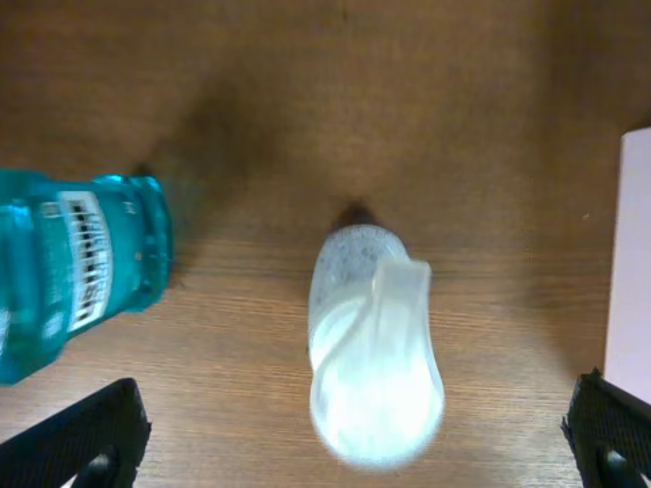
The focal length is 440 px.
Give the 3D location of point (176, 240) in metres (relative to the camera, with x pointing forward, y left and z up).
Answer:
(0.279, 0.091, 0.002)

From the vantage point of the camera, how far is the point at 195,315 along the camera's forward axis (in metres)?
0.284

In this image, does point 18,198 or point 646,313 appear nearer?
point 18,198

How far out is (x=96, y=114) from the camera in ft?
0.893

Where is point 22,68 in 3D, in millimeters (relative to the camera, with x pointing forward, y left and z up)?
(272, 177, 103)

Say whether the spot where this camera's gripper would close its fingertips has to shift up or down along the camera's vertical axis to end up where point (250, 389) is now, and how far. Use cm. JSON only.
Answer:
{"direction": "down", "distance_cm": 6.0}

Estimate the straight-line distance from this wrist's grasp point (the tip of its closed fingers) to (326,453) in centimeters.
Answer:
22.3

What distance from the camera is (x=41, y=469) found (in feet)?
0.226

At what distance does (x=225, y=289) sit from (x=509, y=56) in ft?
0.732

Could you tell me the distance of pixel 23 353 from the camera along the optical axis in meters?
0.164

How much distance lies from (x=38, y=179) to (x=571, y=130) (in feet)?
0.906

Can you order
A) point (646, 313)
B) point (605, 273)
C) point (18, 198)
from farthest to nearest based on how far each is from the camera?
point (605, 273) → point (646, 313) → point (18, 198)

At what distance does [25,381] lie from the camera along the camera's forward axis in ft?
0.972

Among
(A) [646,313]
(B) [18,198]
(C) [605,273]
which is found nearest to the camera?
(B) [18,198]

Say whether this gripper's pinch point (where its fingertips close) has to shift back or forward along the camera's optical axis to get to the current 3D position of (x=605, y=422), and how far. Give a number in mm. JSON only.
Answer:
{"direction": "back", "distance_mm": 17}

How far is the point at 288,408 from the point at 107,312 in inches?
5.20

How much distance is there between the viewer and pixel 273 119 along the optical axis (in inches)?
10.49

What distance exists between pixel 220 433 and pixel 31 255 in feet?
0.597

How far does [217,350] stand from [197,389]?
30 mm

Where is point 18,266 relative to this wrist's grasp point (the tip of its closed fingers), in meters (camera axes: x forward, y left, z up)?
(0.061, 0.110, 0.026)

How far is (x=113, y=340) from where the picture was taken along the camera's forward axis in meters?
0.289

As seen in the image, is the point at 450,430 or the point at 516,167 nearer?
the point at 516,167

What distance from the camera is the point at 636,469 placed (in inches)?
2.76

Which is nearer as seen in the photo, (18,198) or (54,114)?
(18,198)

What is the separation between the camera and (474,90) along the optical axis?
25.7 cm

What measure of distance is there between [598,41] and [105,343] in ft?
1.171

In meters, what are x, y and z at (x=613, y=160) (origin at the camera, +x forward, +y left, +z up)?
(0.257, -0.178, 0.052)
